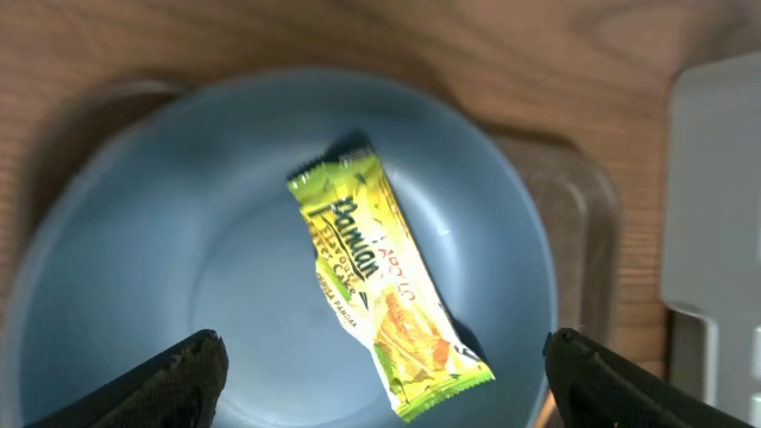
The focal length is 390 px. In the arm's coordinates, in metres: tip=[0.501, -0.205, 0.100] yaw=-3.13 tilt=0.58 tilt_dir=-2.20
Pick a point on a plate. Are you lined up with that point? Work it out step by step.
Plate: at (170, 255)
Where the gripper would land: (307, 285)
Offset right in the picture ≈ -0.057 m
Offset up in the picture ≈ 0.017 m
Picture right, in the arm's axes = (cos(yaw), sin(yaw)) = (cos(-3.13), sin(-3.13)) = (-1.000, -0.012)
Picture up, in the arm's axes = (-sin(yaw), cos(yaw)) = (0.012, -1.000)
Move = offset right × picture right + offset up × picture up = -0.057 × (-1.000, -0.012) + 0.017 × (0.012, -1.000) = (0.057, -0.016) m
New position = tip + move = (0.501, -0.205) + (0.057, -0.016) = (0.558, -0.221) m
Distance to move = √(0.057² + (-0.016)²) = 0.059 m
Lined up (within 0.02 m)? 0.059 ≥ 0.02, so no
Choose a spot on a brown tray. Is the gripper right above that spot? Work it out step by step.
Brown tray: at (568, 183)
Where the gripper would land: (307, 285)
Offset right in the picture ≈ 0.163 m
Offset up in the picture ≈ 0.055 m
Picture right, in the arm's axes = (cos(yaw), sin(yaw)) = (cos(-3.13), sin(-3.13)) = (-1.000, -0.012)
Picture up, in the arm's axes = (-sin(yaw), cos(yaw)) = (0.012, -1.000)
Move = offset right × picture right + offset up × picture up = 0.163 × (-1.000, -0.012) + 0.055 × (0.012, -1.000) = (-0.162, -0.057) m
New position = tip + move = (0.501, -0.205) + (-0.162, -0.057) = (0.339, -0.262) m
Distance to move = √((-0.162)² + (-0.057)²) = 0.172 m
Lined up (within 0.02 m)? 0.172 ≥ 0.02, so no
